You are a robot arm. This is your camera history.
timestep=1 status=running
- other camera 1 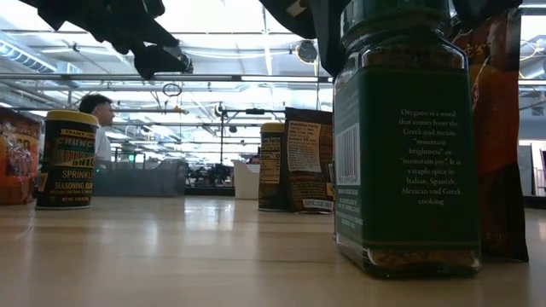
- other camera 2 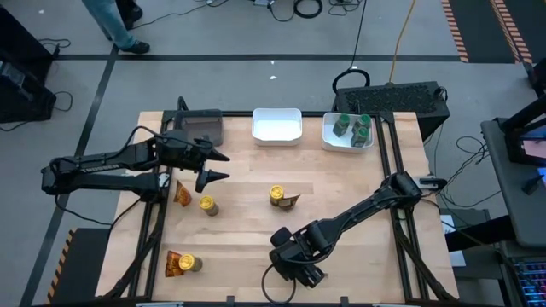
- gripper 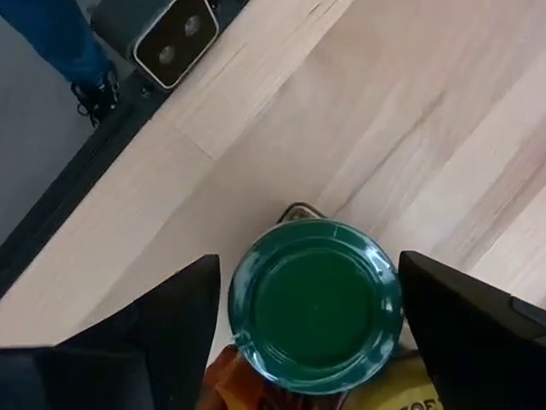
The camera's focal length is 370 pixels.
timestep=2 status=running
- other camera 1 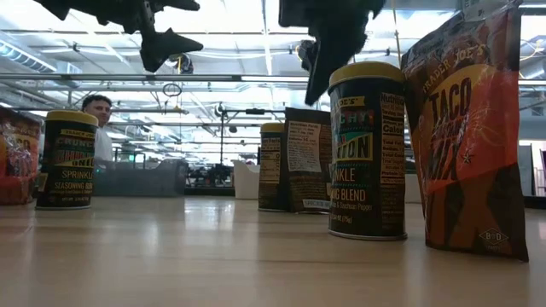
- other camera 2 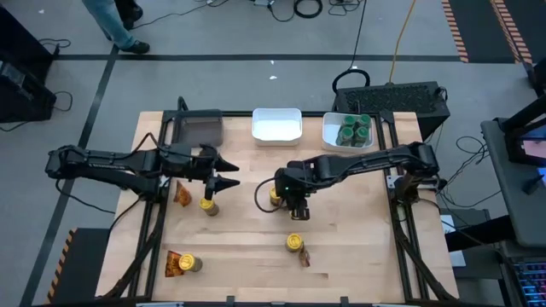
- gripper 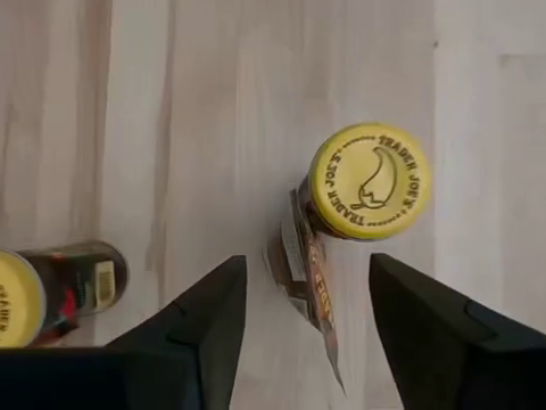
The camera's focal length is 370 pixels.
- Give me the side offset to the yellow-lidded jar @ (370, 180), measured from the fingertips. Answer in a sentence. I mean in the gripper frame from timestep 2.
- The left-right offset of the yellow-lidded jar @ (370, 180) with respect to the end effector is 1.2 in right.
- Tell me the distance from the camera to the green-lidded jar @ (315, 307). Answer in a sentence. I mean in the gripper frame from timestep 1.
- From the lens, the green-lidded jar @ (315, 307) is about 3.5 in away.
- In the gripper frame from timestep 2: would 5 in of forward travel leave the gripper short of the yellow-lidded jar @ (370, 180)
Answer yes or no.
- no
